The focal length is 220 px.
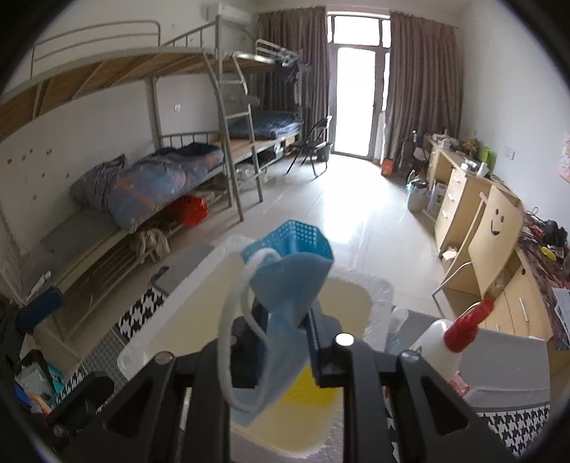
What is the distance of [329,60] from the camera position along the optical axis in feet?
7.590

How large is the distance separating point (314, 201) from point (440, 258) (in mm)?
1280

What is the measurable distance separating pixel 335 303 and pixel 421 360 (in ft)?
0.396

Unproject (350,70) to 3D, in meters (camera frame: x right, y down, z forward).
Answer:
(0.972, -2.578, 2.401)

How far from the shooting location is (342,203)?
2.084 metres

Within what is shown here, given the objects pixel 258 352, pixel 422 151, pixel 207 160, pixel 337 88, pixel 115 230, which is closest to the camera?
pixel 258 352

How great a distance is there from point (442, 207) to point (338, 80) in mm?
2478

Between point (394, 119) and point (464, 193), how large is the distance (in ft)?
6.633

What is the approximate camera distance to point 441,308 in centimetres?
107.7

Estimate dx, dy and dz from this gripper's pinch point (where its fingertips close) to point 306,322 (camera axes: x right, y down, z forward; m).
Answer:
(0.008, -0.001, -0.037)

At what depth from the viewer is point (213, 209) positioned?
194.9 centimetres

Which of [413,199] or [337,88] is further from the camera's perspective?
[337,88]

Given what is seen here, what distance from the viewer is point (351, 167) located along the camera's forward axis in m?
2.865

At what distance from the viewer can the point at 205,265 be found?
7.21 inches

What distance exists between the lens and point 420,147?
2.185 m

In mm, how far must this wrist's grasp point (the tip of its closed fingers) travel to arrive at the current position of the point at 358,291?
75

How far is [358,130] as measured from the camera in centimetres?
295.1

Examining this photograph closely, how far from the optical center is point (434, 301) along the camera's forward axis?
1137 millimetres

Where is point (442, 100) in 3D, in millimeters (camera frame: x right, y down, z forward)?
(2188, -1994, 1946)

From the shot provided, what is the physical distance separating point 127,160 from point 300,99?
7.764 feet

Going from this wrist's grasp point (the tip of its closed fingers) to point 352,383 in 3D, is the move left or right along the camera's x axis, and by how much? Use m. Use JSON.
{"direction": "right", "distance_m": 0.020}

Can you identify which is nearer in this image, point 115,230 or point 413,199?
point 115,230

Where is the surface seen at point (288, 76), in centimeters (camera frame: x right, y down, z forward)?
(4.0, -193.0, 199.0)

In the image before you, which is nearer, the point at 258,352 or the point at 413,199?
the point at 258,352

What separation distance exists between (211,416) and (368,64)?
3676mm

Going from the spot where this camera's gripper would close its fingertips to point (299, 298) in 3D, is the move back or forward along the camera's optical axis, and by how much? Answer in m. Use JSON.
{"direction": "back", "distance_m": 0.044}

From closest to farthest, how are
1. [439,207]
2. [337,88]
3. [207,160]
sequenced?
[207,160]
[439,207]
[337,88]
